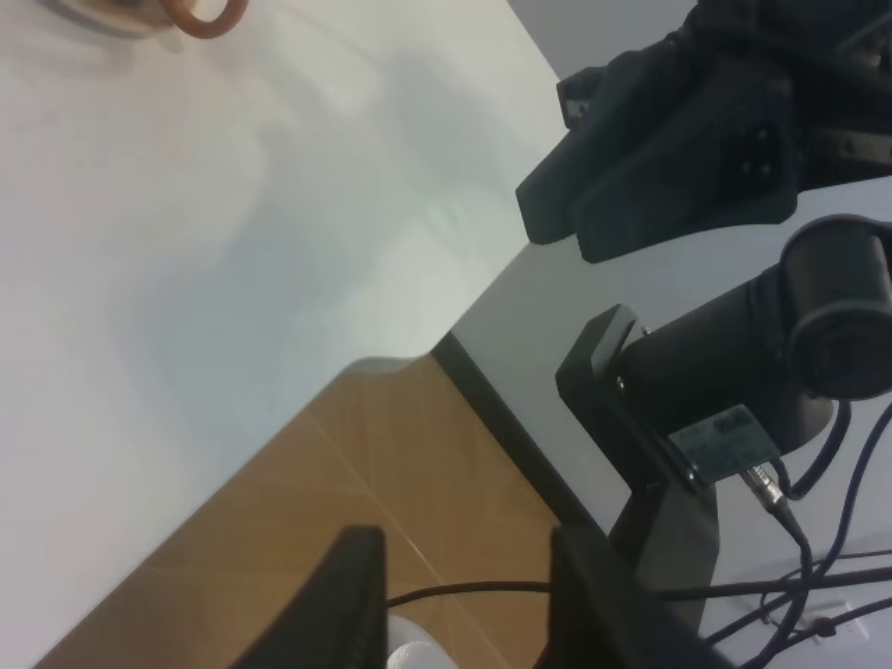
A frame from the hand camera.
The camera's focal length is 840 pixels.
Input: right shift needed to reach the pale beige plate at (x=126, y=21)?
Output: No.
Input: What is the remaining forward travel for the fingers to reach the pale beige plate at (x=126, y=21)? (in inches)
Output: Approximately 10.8 in.
